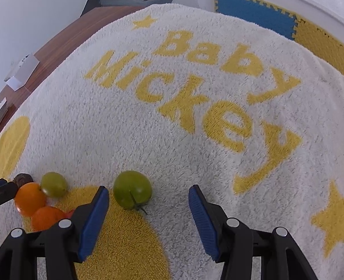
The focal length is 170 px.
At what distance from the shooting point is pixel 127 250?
0.375 feet

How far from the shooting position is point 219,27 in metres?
0.223

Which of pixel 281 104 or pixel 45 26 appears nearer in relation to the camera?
pixel 281 104

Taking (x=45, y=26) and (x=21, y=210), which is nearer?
(x=21, y=210)

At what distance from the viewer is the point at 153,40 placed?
0.787 feet

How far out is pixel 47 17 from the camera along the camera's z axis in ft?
3.441

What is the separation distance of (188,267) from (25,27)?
6.544 feet

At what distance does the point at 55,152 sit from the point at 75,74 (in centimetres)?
15.0

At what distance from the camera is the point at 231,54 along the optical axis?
187 mm

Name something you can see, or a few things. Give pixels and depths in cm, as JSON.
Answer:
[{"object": "green tomato", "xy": [133, 190], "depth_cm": 11.4}, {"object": "oranges", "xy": [30, 199], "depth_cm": 12.4}]

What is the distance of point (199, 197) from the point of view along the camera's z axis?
10.1 centimetres

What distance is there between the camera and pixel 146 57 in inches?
8.73

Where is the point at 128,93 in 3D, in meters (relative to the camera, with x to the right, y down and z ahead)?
(-0.050, -0.054, 0.194)

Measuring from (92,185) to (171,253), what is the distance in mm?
95

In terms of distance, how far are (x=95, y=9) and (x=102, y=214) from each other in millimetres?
741

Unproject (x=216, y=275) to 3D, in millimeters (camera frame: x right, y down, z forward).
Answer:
(35, 94, 94)

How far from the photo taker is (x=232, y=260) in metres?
0.054

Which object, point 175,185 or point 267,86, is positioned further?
point 267,86
